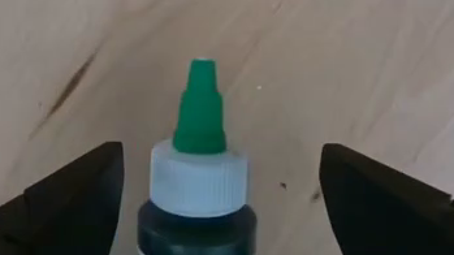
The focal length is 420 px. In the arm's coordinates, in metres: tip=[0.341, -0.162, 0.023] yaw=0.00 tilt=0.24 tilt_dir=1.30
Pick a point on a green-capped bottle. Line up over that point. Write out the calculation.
Green-capped bottle: pixel (198, 202)
Spot straight below the gripper: (221, 162)
Error right in the image ≈ -0.007 m
Error up in the image ≈ -0.007 m
Image right, in the arm's axes = (cos(yaw), sin(yaw)) = (cos(0.00), sin(0.00)) = (1.000, 0.000)
Image up, in the arm's axes = (-sin(yaw), cos(yaw)) = (0.000, 1.000)
Move = error right * image right + error up * image up = -0.007 * (1.000, 0.000) + (-0.007) * (0.000, 1.000) = (-0.007, -0.007) m
Target = tip + move = (0.341, -0.162) + (-0.007, -0.007) = (0.334, -0.169) m
Length of the move = sqrt((-0.007)^2 + (-0.007)^2) = 0.010 m
Lined up before moving (within 0.02 m)? 0.010 < 0.02, so yes
